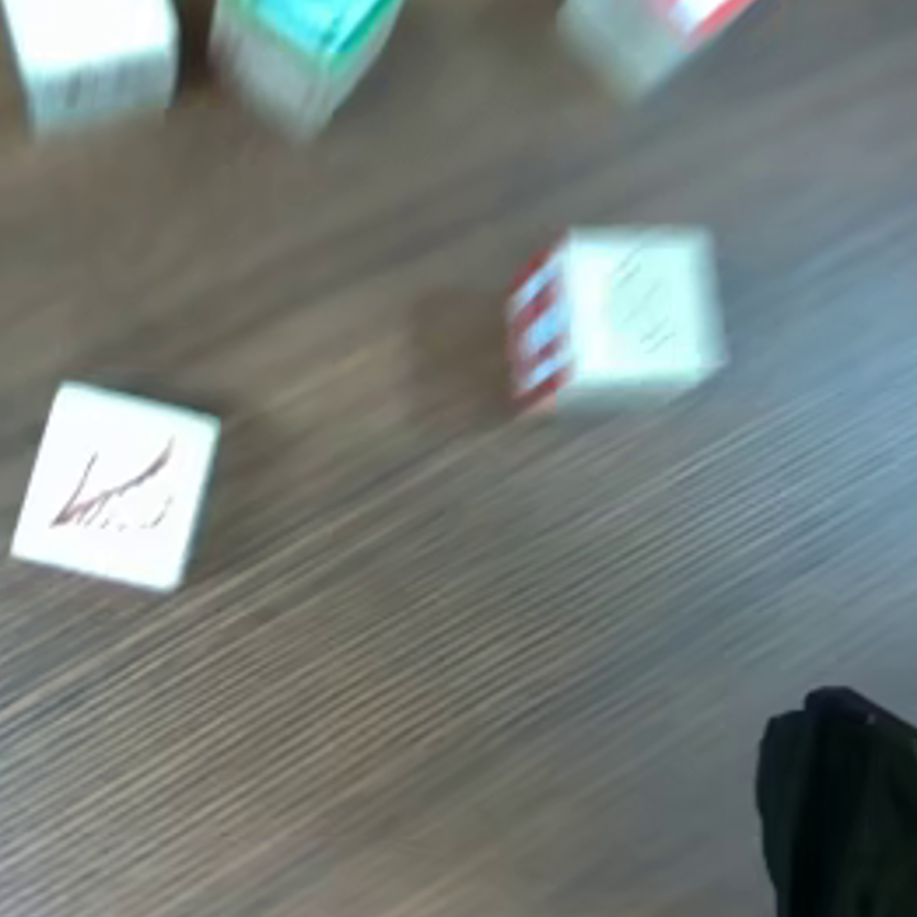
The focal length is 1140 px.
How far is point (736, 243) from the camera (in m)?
0.27
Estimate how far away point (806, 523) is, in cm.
25.1
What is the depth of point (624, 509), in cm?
24.6
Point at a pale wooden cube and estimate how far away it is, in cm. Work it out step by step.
Pixel: (89, 1)
Endpoints: (10, 33), (168, 0)
Size in pixels = √((168 - 10)² + (33 - 0)²) = 161 px
Real size ≈ 3.1 cm
Distance from the camera = focal length · real size / size in pixels = 1140 · 3.1 / 161 = 22.0 cm
